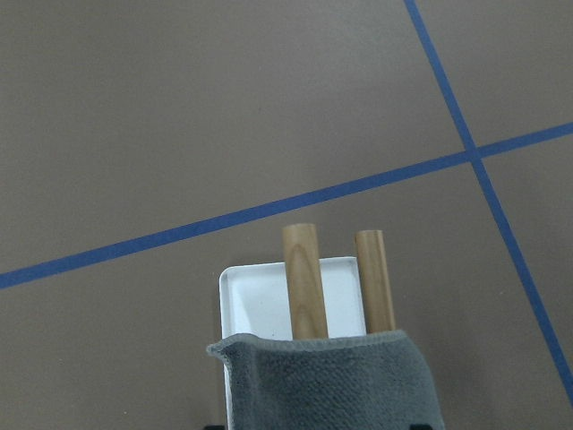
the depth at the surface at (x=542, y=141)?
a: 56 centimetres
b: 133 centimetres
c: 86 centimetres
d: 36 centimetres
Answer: d
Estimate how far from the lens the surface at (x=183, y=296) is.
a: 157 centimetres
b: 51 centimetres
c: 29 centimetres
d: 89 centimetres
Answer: c
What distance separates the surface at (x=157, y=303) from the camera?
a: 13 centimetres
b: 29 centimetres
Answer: b
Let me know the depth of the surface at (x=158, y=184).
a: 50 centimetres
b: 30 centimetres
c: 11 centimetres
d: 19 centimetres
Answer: b
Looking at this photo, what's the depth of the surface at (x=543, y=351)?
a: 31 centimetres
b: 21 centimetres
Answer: a
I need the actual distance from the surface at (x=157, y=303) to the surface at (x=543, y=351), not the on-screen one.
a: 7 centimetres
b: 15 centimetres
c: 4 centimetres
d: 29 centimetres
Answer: d
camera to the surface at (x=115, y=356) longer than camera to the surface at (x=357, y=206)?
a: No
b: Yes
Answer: a
